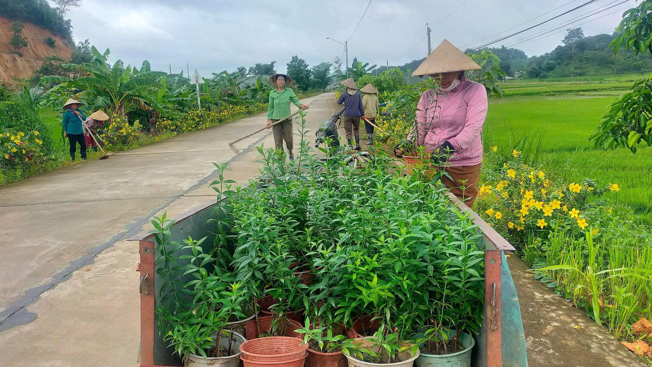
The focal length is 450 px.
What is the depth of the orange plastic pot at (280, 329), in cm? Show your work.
Edge pixels: (245, 329), (302, 325)
Physical size ≈ 25.5 cm
Apparent size = √((302 - 245)² + (329 - 325)²) = 57 px
Distance = focal length × physical size / apparent size = 450 × 25.5 / 57 = 201.3 cm
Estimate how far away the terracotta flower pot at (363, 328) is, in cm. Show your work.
Edge pixels: (347, 330), (380, 324)
Physical size ≈ 14.5 cm
Apparent size = √((380 - 347)² + (330 - 324)²) = 34 px
Distance = focal length × physical size / apparent size = 450 × 14.5 / 34 = 191.9 cm
